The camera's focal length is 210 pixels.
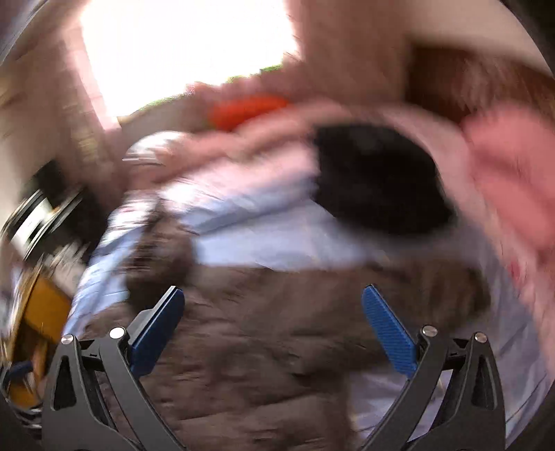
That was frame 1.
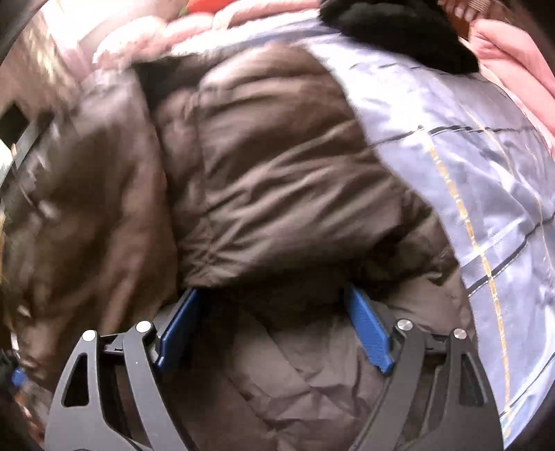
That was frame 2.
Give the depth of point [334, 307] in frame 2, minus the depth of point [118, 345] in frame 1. 5.4 cm.
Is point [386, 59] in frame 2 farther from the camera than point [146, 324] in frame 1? Yes.
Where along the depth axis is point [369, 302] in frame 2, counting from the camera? 8.6 cm.
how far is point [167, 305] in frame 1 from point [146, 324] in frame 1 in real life 2.0 cm.
